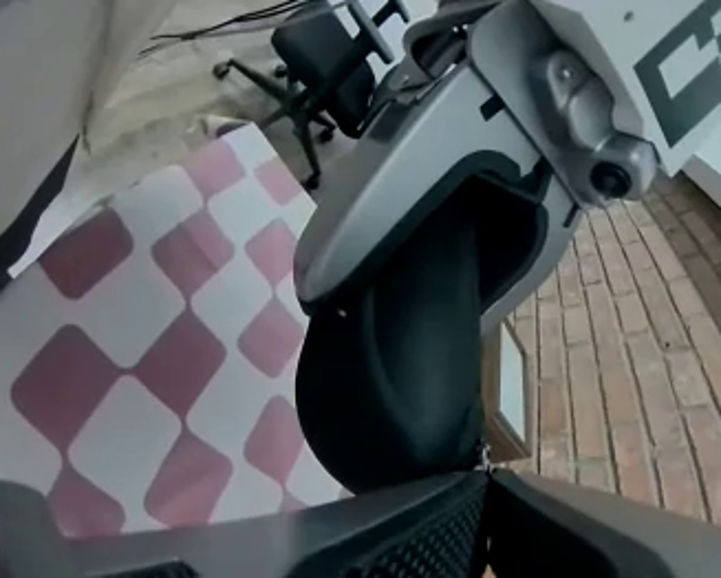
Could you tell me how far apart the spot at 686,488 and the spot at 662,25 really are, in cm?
around 50.4 centimetres

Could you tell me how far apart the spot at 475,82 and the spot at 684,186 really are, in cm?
around 102.7 centimetres

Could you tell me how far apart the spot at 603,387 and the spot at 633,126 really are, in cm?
around 51.3 centimetres

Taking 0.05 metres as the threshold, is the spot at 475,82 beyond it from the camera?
yes

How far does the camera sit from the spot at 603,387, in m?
around 0.442 metres

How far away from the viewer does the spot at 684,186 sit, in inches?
around 24.9 inches

